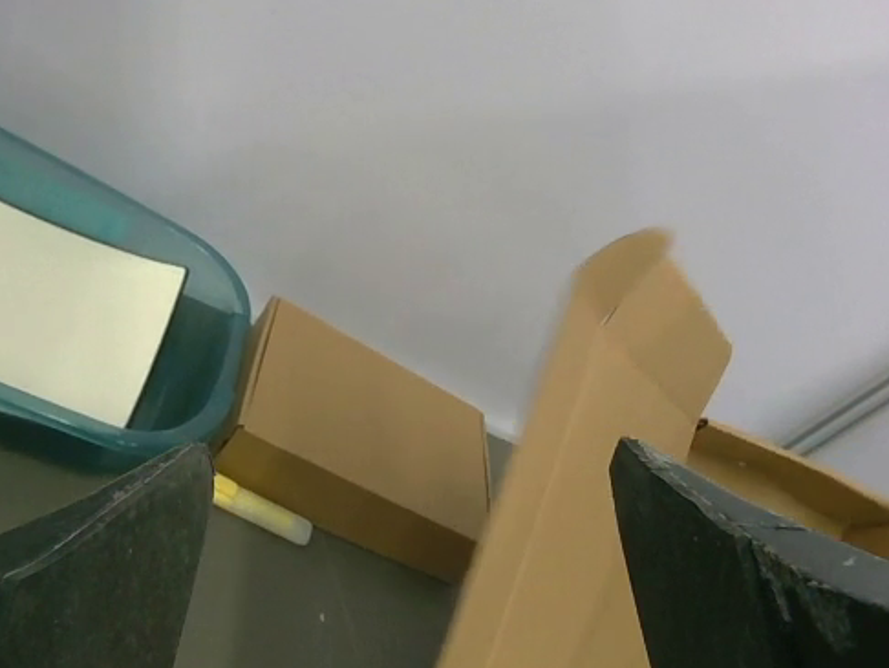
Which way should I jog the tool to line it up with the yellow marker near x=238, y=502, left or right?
left

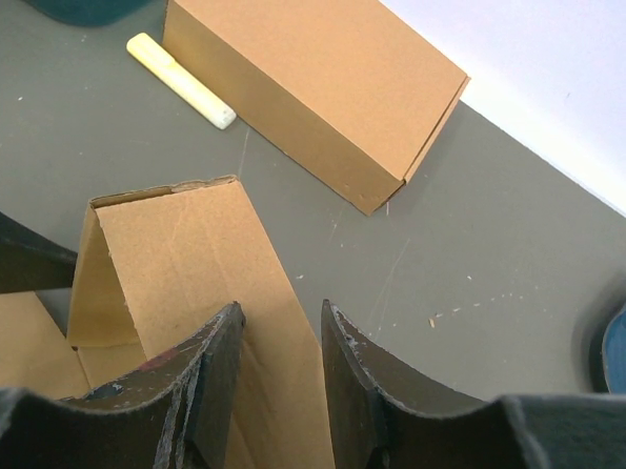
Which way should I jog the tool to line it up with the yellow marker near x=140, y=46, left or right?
left

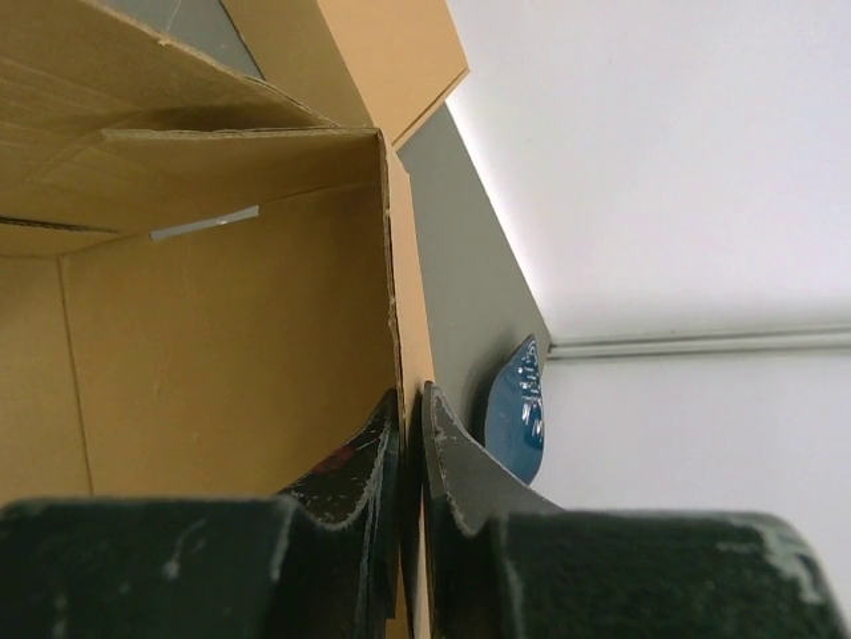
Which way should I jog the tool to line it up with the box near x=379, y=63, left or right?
left

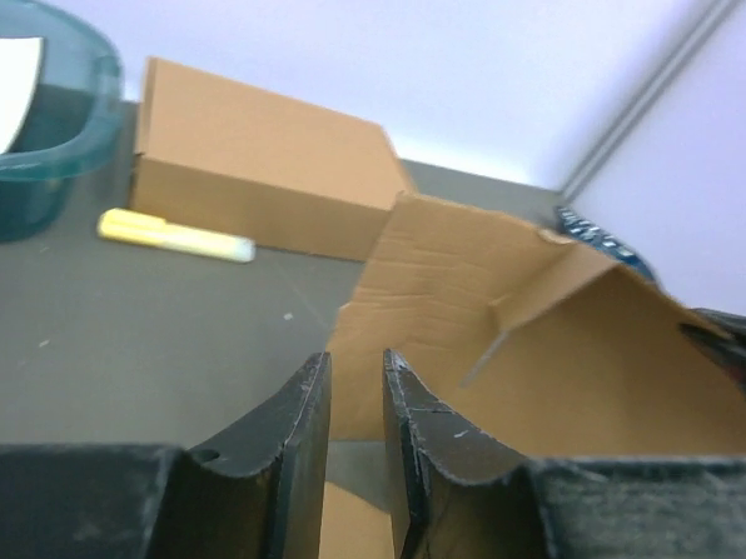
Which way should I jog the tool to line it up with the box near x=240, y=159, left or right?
left

